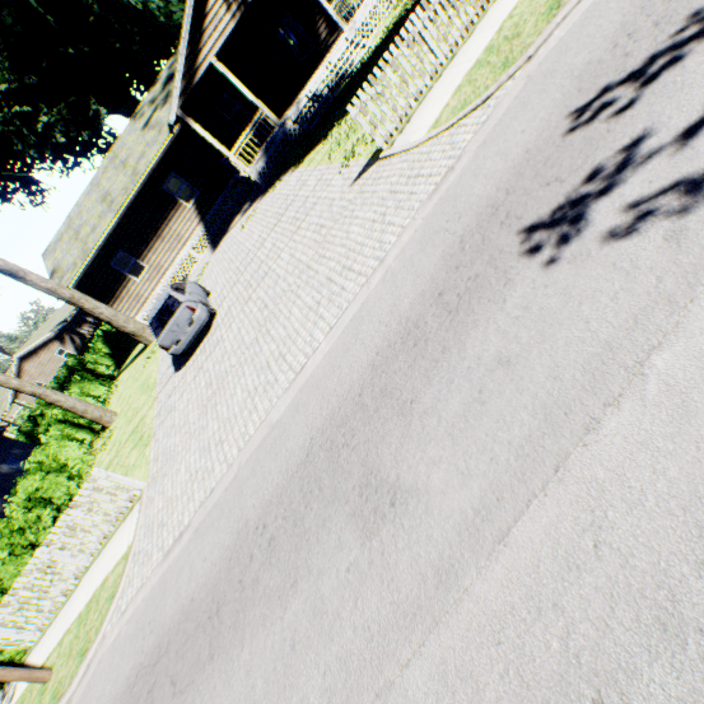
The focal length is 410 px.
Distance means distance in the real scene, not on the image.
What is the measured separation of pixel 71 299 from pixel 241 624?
2035cm

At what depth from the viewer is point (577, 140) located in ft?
15.9

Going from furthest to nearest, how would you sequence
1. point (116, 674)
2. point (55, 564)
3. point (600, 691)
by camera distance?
point (55, 564), point (116, 674), point (600, 691)

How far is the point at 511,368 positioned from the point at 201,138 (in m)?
23.5

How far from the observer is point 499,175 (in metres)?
5.69

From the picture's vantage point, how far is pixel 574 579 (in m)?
2.64

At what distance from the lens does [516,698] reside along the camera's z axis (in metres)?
2.56

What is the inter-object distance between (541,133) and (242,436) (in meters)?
6.81

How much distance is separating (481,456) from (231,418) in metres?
6.04

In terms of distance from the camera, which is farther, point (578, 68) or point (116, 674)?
point (116, 674)

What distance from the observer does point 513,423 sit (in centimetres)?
358

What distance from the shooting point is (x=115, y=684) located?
6588 mm

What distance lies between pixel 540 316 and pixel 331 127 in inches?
575

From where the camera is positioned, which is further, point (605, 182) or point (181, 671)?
point (181, 671)

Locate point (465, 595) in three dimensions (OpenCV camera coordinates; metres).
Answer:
(0.90, 1.92, 3.14)

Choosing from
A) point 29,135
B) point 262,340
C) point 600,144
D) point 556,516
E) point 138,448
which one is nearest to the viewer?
point 556,516

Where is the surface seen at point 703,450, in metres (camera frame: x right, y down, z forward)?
(2.23, 0.62, 2.47)

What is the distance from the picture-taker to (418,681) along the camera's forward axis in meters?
3.08

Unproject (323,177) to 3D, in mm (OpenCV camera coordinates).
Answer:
(-847, -5428, 12897)

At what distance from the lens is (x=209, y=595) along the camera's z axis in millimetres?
5844

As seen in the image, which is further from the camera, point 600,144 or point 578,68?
point 578,68

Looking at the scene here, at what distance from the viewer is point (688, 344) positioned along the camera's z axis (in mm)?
2839

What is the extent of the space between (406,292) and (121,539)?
8.94 meters
